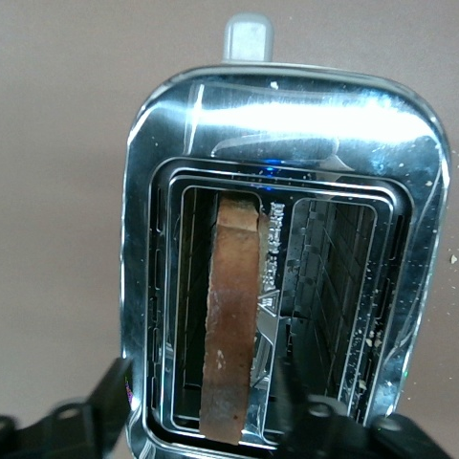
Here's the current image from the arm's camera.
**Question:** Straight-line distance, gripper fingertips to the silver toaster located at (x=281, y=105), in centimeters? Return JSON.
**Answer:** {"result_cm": 12.0}

